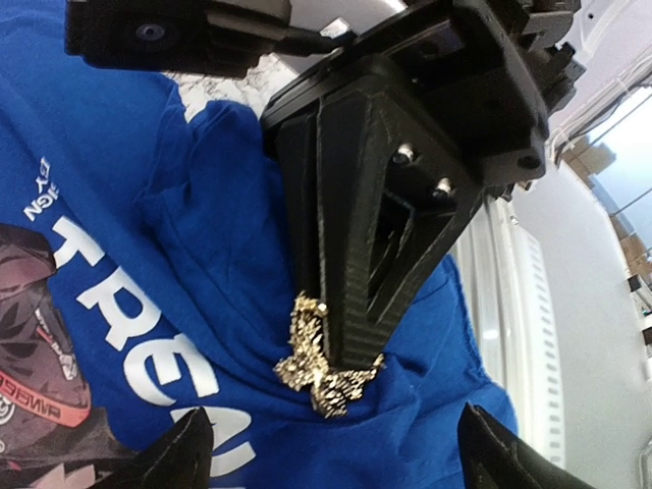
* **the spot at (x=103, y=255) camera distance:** 12 centimetres
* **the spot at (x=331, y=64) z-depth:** 10 centimetres
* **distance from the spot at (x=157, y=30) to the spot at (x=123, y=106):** 12 centimetres
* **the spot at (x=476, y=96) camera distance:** 9 centimetres
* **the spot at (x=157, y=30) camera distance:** 6 centimetres
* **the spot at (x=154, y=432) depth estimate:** 10 centimetres
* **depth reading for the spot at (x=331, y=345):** 9 centimetres
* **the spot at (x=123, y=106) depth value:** 15 centimetres
